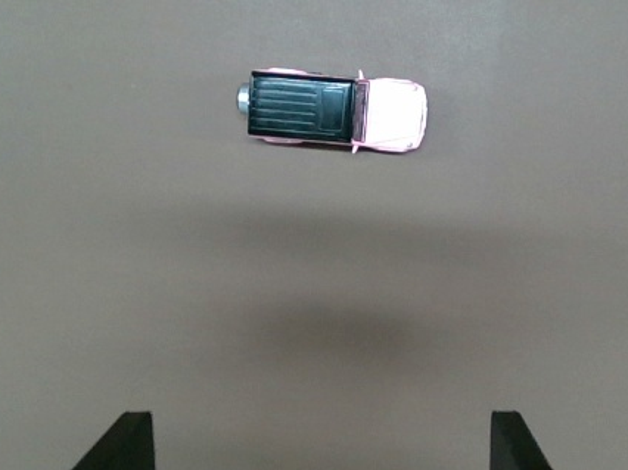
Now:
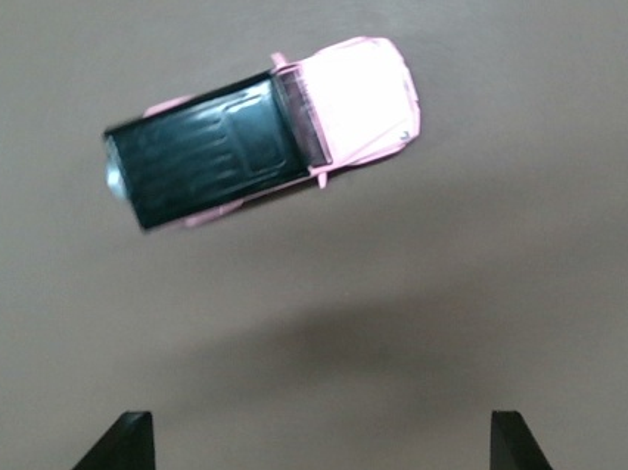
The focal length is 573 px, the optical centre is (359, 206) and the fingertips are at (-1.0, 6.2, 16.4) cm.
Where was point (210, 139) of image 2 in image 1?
[307, 100]
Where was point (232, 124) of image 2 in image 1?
[322, 98]
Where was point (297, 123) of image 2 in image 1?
[355, 112]
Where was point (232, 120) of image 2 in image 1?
[323, 96]
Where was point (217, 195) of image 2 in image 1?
[295, 132]
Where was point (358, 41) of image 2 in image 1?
[407, 83]
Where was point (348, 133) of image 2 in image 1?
[379, 130]
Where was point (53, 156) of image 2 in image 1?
[202, 66]
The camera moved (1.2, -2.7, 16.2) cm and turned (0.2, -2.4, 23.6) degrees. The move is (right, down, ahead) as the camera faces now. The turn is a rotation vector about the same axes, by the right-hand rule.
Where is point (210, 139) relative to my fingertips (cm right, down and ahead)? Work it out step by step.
Match in image 1: (307, 100)
Lens distortion: small
With the camera's turn undone = (307, 100) rotated by (-0.2, 2.4, -23.6) degrees = (293, 127)
Parallax in x = 293 - 210 = 83 px
Pixels from centre = 293 - 359 = -66 px
Depth = (focal length * move right - pixels from centre * move ahead) / parallax = (573 * 1.2 - (-66) * 16.2) / 83 = (687.6 - (-1069.2)) / 83 = 1756.8 / 83 = 21.2 cm
Right of the camera = (x - centre x) * depth / focal length = (210 - 359) * 21.2 / 573 = -5.5 cm
Down from the camera = (y - centre y) * depth / focal length = (139 - 206) * 21.2 / 573 = -2.5 cm
Offset = (right, down, depth) - fingertips = (-5.5, -2.5, 21.2) - (-1.0, 6.2, 16.4) = (-4.5, -8.7, 4.8) cm
Between the fingers? no
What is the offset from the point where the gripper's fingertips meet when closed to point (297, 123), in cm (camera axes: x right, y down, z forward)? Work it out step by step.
Match in image 1: (355, 112)
Lens distortion: small
With the camera's turn undone = (355, 112) rotated by (-0.2, 2.4, -23.6) degrees = (341, 119)
Parallax in x = 341 - 297 = 44 px
Pixels from centre = 341 - 359 = -18 px
Depth = (focal length * move right - pixels from centre * move ahead) / parallax = (573 * 1.2 - (-18) * 16.2) / 44 = (687.6 - (-291.6)) / 44 = 979.2 / 44 = 22.3 cm
Right of the camera = (x - centre x) * depth / focal length = (297 - 359) * 22.3 / 573 = -2.4 cm
Down from the camera = (y - centre y) * depth / focal length = (123 - 206) * 22.3 / 573 = -3.2 cm
Offset = (right, down, depth) - fingertips = (-2.4, -3.2, 22.3) - (-1.0, 6.2, 16.4) = (-1.4, -9.4, 5.9) cm
Between the fingers? no
